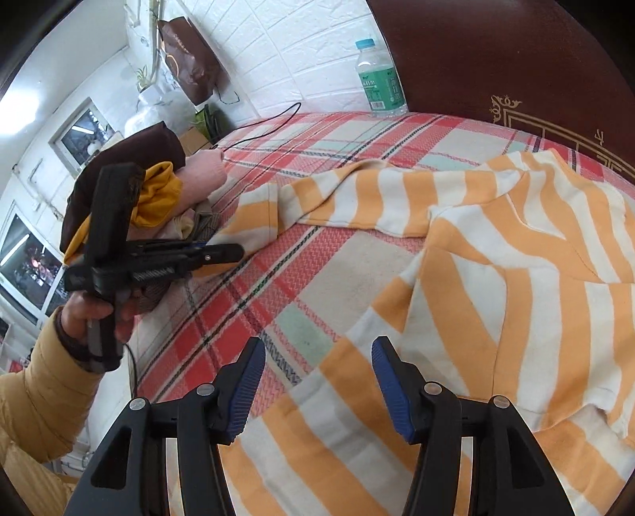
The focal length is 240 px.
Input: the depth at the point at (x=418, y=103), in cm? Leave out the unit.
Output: 31.7
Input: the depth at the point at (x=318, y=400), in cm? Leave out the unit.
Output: 13.7
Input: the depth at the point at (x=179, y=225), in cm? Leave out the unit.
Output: 29.8
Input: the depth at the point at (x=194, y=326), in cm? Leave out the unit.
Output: 23.6
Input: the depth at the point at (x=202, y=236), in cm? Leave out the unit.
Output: 32.5
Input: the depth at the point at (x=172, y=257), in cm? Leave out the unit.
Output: 15.7
